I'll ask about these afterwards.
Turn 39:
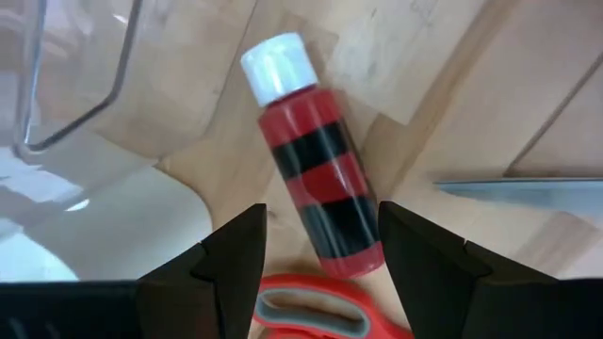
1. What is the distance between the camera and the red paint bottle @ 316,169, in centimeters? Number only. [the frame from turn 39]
12.0
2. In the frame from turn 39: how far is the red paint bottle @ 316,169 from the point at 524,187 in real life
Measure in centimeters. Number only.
8.6
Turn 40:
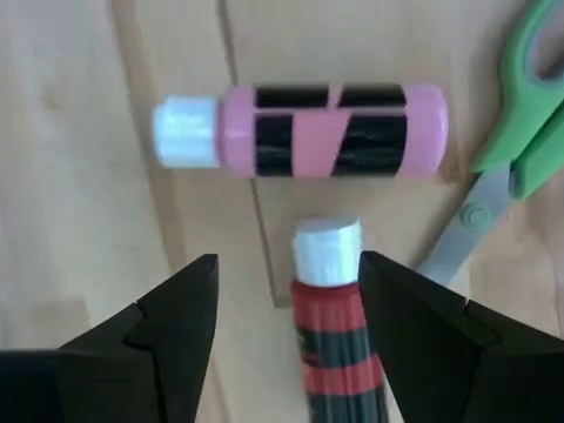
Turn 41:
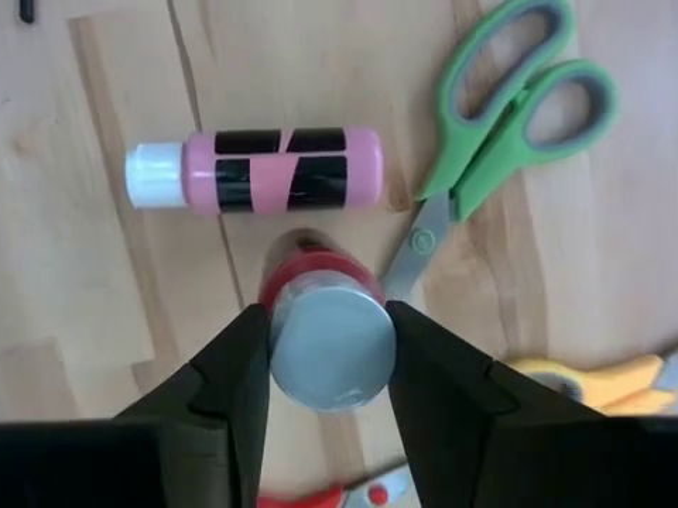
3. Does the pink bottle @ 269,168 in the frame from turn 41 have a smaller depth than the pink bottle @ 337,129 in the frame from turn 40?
No.
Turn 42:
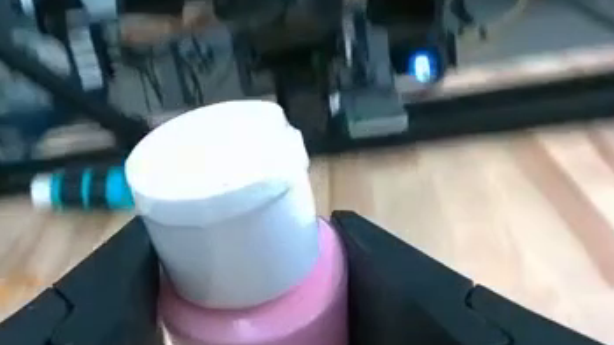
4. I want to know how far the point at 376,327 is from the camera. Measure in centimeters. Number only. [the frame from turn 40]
9.6
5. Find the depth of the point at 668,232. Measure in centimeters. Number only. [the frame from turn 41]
23.8
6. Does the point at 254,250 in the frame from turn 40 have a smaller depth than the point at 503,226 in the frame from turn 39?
No.
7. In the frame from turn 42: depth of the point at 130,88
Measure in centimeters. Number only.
170.0
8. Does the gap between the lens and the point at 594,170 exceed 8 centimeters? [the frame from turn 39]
Yes.
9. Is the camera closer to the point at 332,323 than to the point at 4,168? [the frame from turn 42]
Yes.
